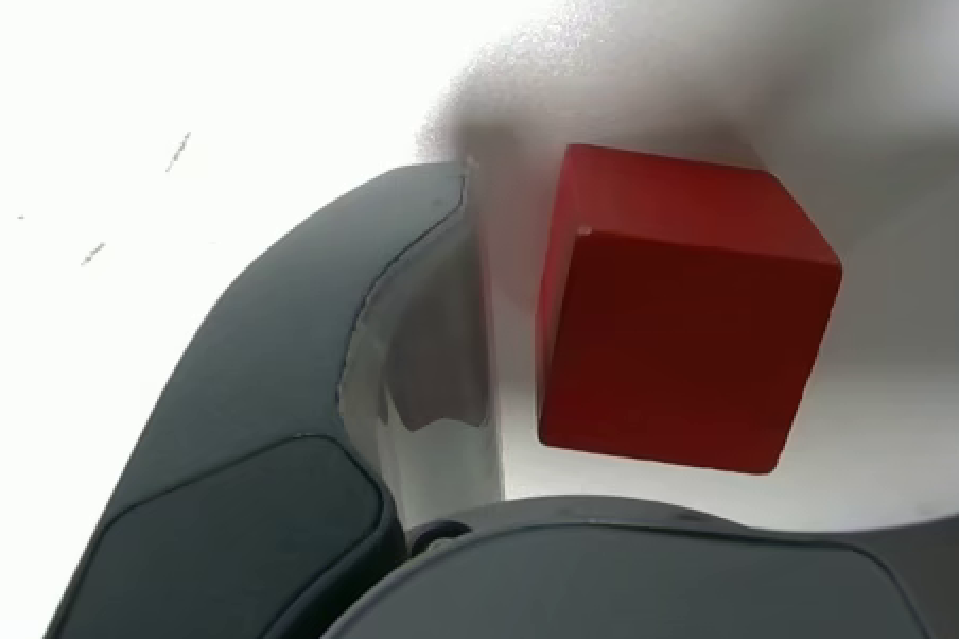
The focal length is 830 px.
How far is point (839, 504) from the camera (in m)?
0.187
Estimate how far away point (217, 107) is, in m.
0.154
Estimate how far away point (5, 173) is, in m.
0.162
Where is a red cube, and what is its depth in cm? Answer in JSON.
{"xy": [688, 283], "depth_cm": 12.1}
